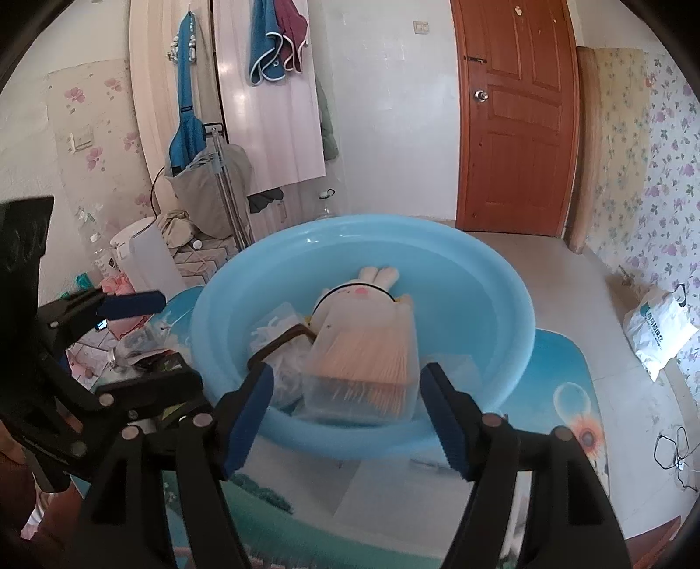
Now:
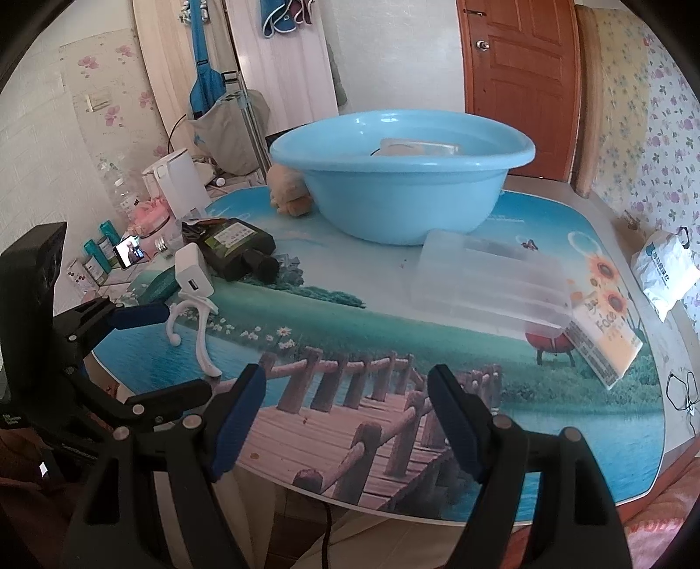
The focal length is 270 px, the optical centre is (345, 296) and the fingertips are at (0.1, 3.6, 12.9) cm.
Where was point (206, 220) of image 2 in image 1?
[150, 355]
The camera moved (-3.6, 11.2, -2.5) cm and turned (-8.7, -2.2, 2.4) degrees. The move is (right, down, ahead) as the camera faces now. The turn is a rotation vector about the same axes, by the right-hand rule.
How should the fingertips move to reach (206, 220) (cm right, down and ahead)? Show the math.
In image 1: (150, 355)
Lens distortion: too large to triangulate
Estimated depth ≈ 24.3 cm
Right of the camera ≈ -14.3 cm
Down from the camera ≈ -7.7 cm
From the fingertips = (right, down, depth) − fingertips = (-14.3, -7.7, 24.3) − (0.1, 3.6, 12.9) = (-14.4, -11.3, 11.4) cm
Is that point where the fingertips would close? no
